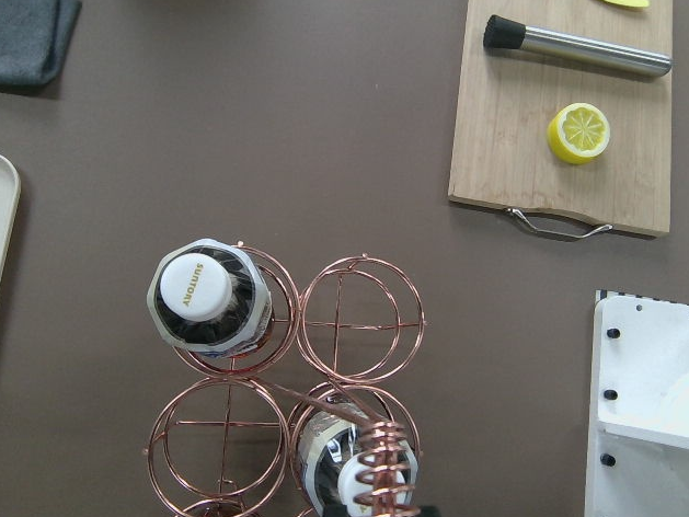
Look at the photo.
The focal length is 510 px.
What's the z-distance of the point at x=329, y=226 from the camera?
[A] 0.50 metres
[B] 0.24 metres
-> [A]
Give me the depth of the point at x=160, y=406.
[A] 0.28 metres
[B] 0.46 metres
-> [B]
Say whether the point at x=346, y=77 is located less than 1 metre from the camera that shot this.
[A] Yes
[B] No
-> [A]
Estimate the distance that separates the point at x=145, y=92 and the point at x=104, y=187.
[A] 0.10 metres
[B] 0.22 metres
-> [A]
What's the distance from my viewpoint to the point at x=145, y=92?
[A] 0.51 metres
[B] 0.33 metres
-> [A]
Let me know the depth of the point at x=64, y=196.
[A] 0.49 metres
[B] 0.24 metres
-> [A]
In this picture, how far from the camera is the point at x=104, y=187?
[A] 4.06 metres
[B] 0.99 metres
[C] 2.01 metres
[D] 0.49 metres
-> [D]
